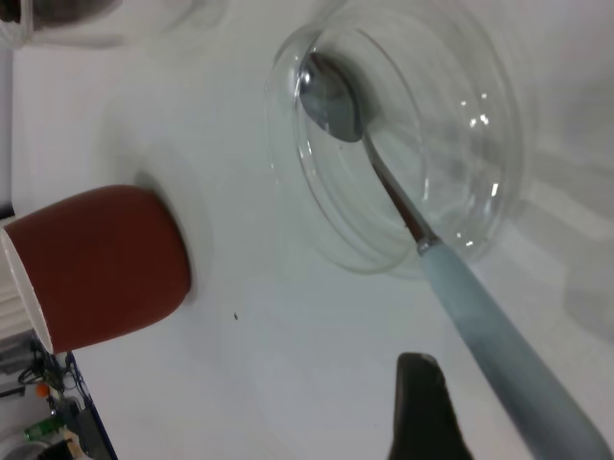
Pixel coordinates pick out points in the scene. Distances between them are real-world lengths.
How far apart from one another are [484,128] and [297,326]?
0.493 feet

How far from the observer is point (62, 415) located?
6.676 ft

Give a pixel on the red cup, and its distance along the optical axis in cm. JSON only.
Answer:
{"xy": [101, 263], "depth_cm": 33.1}

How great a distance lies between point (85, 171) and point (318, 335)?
31.5 centimetres

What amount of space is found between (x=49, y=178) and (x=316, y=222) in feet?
1.570

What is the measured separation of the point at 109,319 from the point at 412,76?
240 mm

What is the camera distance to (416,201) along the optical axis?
187 mm

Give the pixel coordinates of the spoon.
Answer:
(422, 240)

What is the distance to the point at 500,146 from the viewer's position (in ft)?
0.508

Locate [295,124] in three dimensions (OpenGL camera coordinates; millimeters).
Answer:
(-3, 43, -226)

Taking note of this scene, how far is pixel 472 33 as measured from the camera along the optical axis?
0.495 ft

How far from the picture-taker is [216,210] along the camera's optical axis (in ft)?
1.020

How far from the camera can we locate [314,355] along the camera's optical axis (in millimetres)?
275

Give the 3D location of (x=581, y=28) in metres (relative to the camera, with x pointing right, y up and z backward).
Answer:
(0.061, 0.045, -0.128)

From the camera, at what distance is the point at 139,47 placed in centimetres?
32.3

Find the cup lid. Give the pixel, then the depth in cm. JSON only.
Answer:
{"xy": [399, 144], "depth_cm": 18.5}

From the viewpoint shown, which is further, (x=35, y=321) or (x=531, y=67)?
(x=35, y=321)

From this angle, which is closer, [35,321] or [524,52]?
[524,52]

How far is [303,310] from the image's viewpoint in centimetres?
26.9

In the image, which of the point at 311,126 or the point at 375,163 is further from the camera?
the point at 311,126
